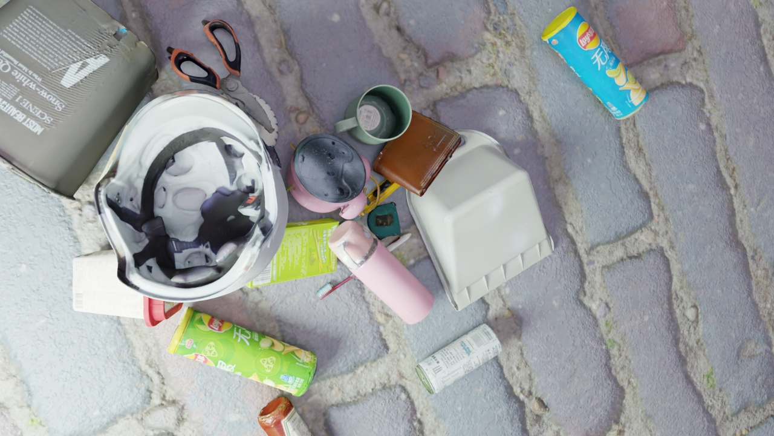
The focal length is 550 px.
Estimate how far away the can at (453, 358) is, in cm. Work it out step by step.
Edges: (421, 381), (496, 335)
Real size across the line of sight: about 15.0 cm
Apparent size = sqrt((496 - 421)^2 + (381 - 335)^2) = 88 px
Depth = focal length * real size / apparent size = 550 * 15.0 / 88 = 93.8 cm
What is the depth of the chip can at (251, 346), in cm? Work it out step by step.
Edges: (176, 328), (313, 377)
Real size across the line of sight: about 22.3 cm
Apparent size = sqrt((313 - 176)^2 + (377 - 328)^2) = 145 px
Depth = focal length * real size / apparent size = 550 * 22.3 / 145 = 84.6 cm
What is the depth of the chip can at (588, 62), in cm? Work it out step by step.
Edges: (553, 18), (638, 109)
Real size across the line of sight: about 22.0 cm
Apparent size = sqrt((638 - 553)^2 + (109 - 18)^2) = 125 px
Depth = focal length * real size / apparent size = 550 * 22.0 / 125 = 96.8 cm
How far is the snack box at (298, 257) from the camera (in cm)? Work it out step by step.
Edges: (246, 285), (336, 267)
Real size across the line of sight: about 14.0 cm
Apparent size = sqrt((336 - 246)^2 + (285 - 267)^2) = 92 px
Depth = focal length * real size / apparent size = 550 * 14.0 / 92 = 83.7 cm
